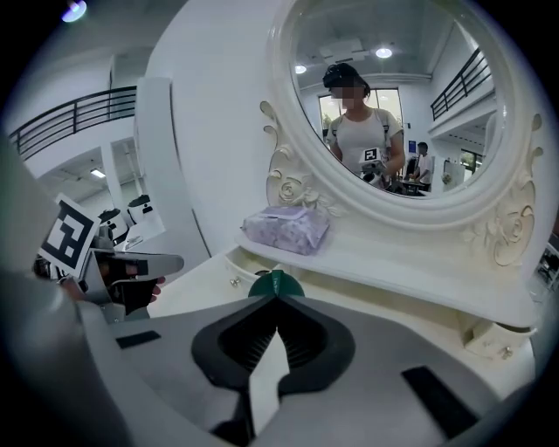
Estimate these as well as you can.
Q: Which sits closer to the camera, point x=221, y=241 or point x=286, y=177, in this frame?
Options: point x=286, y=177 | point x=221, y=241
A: point x=286, y=177
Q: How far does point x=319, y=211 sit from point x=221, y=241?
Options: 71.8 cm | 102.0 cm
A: 71.8 cm
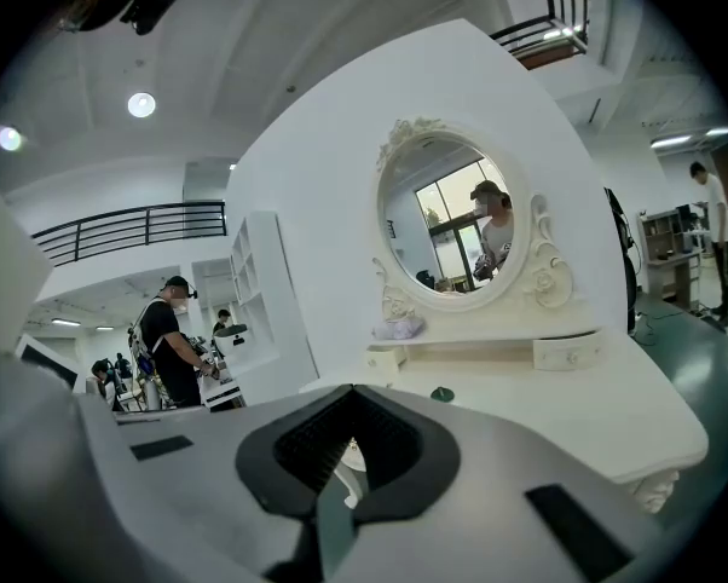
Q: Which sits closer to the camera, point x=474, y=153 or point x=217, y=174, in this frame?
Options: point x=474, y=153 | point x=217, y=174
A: point x=474, y=153
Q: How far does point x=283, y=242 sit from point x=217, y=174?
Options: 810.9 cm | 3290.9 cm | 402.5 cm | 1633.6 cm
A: 402.5 cm
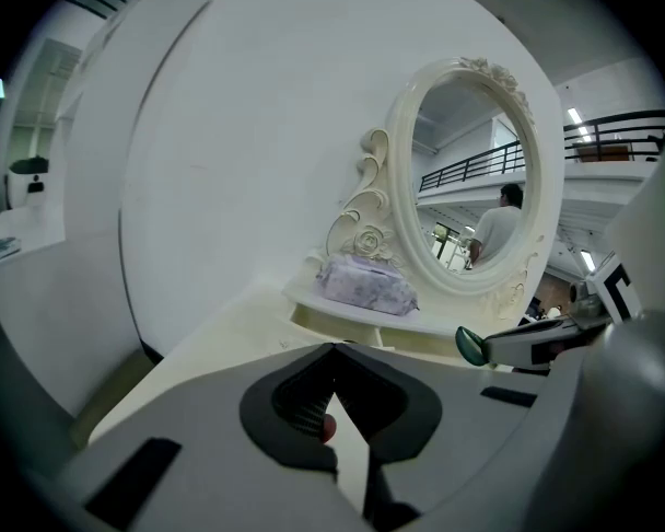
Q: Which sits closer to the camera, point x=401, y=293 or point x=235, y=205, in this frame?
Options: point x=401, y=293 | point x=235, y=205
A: point x=401, y=293
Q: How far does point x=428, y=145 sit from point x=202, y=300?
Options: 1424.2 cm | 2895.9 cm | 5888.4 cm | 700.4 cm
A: 700.4 cm
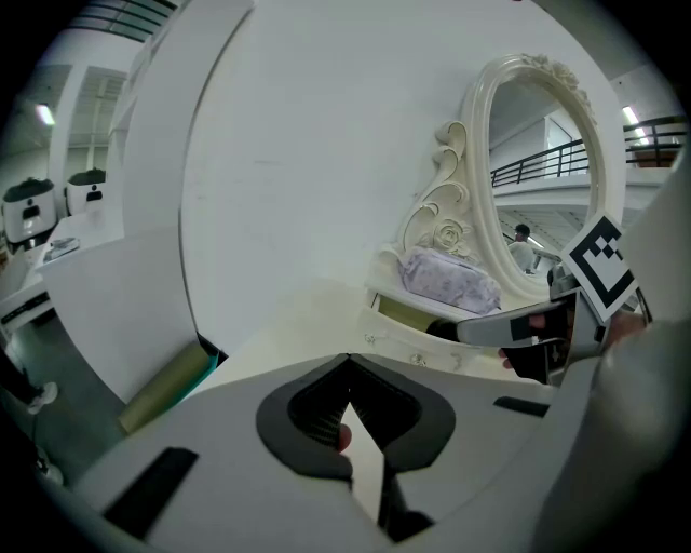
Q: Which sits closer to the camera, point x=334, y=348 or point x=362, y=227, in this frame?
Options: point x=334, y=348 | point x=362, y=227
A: point x=334, y=348
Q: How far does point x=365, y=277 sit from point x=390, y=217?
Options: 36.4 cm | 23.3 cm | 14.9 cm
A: 14.9 cm
